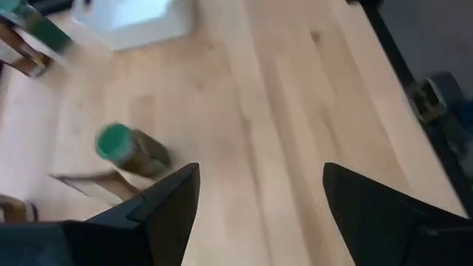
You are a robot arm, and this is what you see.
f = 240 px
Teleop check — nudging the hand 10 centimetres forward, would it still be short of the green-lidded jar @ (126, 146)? yes
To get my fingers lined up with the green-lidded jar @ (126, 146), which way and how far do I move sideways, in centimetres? 13.5 centimetres to the left
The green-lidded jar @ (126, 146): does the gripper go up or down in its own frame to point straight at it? down
